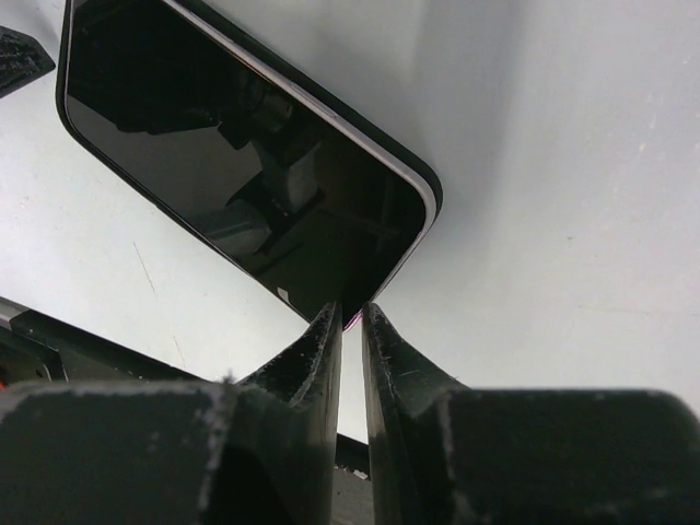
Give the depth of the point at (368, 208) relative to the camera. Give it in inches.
It's 5.5 inches away.
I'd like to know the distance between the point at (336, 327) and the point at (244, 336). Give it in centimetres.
Looks like 9.4 centimetres.
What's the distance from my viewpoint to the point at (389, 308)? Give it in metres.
It's 0.169 metres away.
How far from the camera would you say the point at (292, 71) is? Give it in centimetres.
About 14.2 centimetres.
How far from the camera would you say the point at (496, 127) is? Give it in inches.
The point at (496, 127) sits about 5.1 inches away.
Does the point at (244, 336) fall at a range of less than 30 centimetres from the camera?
Yes.
